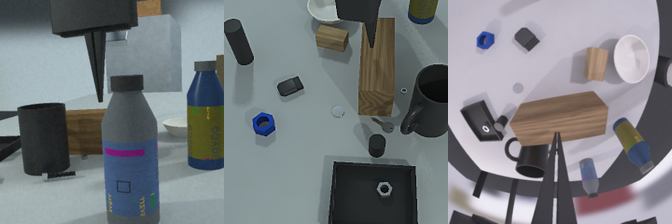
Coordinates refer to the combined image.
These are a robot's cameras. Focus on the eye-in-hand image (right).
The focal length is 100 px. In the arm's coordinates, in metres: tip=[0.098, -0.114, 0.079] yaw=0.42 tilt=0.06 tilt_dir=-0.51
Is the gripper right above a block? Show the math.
Block: pixel (561, 118)
Where the gripper would land: (557, 126)
Error right in the picture ≈ 0.006 m
Error up in the picture ≈ 0.015 m
Picture right, in the arm's axes = (cos(yaw), sin(yaw)) = (cos(0.42), sin(0.42)) = (0.913, 0.408)
Picture up, in the arm's axes = (-sin(yaw), cos(yaw)) = (-0.408, 0.913)
Move = error right · picture right + error up · picture up = 0.006 · (0.913, 0.408) + 0.015 · (-0.408, 0.913) = (-0.001, 0.016) m
Target = tip + move = (0.098, -0.114) + (-0.001, 0.016) = (0.097, -0.098) m
Length of the move = √((-0.001)² + 0.016²) = 0.016 m
Lined up (within 0.02 m)? 0.016 < 0.02, so yes
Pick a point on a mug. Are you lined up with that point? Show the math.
Mug: pixel (529, 158)
Where the gripper would land: (557, 126)
Error right in the picture ≈ -0.051 m
Error up in the picture ≈ -0.075 m
Picture right, in the arm's axes = (cos(yaw), sin(yaw)) = (cos(0.42), sin(0.42)) = (0.913, 0.408)
Picture up, in the arm's axes = (-sin(yaw), cos(yaw)) = (-0.408, 0.913)
Move = error right · picture right + error up · picture up = -0.051 · (0.913, 0.408) + (-0.075) · (-0.408, 0.913) = (-0.016, -0.089) m
Target = tip + move = (0.098, -0.114) + (-0.016, -0.089) = (0.082, -0.203) m
Length of the move = √((-0.016)² + (-0.089)²) = 0.090 m
Lined up (within 0.02 m)? 0.090 ≥ 0.02, so no
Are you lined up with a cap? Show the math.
Cap: pixel (501, 123)
Where the gripper would land: (557, 126)
Error right in the picture ≈ -0.120 m
Error up in the picture ≈ -0.032 m (as if seen from straight overhead; perspective puts the point's pixel above the landing spot)
Picture right, in the arm's axes = (cos(yaw), sin(yaw)) = (cos(0.42), sin(0.42)) = (0.913, 0.408)
Picture up, in the arm's axes = (-sin(yaw), cos(yaw)) = (-0.408, 0.913)
Move = error right · picture right + error up · picture up = -0.120 · (0.913, 0.408) + (-0.032) · (-0.408, 0.913) = (-0.097, -0.078) m
Target = tip + move = (0.098, -0.114) + (-0.097, -0.078) = (0.001, -0.192) m
Length of the move = √((-0.097)² + (-0.078)²) = 0.124 m
Lined up (within 0.02 m)? 0.124 ≥ 0.02, so no
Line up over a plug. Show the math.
Plug: pixel (526, 38)
Where the gripper would land: (557, 126)
Error right in the picture ≈ -0.050 m
Error up in the picture ≈ 0.129 m
Picture right, in the arm's axes = (cos(yaw), sin(yaw)) = (cos(0.42), sin(0.42)) = (0.913, 0.408)
Picture up, in the arm's axes = (-sin(yaw), cos(yaw)) = (-0.408, 0.913)
Move = error right · picture right + error up · picture up = -0.050 · (0.913, 0.408) + 0.129 · (-0.408, 0.913) = (-0.098, 0.097) m
Target = tip + move = (0.098, -0.114) + (-0.098, 0.097) = (0.000, -0.017) m
Length of the move = √((-0.098)² + 0.097²) = 0.138 m
Lined up before the move (within 0.02 m)? 0.138 ≥ 0.02, so no
